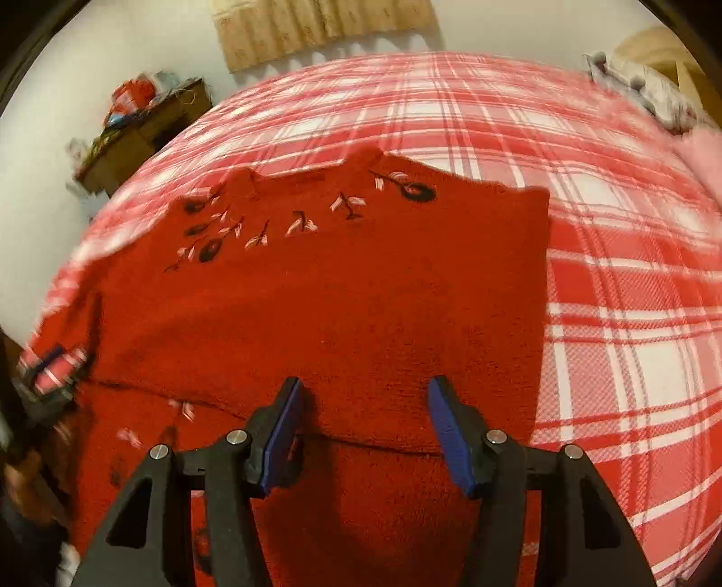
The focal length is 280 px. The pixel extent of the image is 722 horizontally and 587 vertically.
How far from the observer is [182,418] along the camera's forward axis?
0.13 m

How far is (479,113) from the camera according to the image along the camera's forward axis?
269 mm

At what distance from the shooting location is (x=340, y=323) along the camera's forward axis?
0.14 meters

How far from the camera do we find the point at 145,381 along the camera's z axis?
144mm

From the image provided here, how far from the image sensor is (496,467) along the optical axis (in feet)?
0.20

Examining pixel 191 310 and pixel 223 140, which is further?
pixel 223 140

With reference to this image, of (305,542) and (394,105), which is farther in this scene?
(394,105)

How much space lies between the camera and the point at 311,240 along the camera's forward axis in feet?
0.58

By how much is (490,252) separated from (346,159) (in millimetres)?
157

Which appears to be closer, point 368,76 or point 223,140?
point 223,140

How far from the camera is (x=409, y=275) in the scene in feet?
0.48

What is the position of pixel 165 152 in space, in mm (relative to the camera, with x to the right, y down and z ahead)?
(-544, -433, 517)

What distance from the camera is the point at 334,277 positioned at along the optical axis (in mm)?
155

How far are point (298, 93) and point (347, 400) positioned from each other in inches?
27.21

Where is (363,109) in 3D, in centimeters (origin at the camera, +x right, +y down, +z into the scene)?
(-0.1, -29.4, 32.6)

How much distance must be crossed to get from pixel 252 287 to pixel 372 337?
87mm

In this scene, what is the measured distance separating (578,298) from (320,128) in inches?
13.83

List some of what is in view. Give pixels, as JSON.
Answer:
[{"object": "red-and-white plaid bedspread", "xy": [632, 280]}]
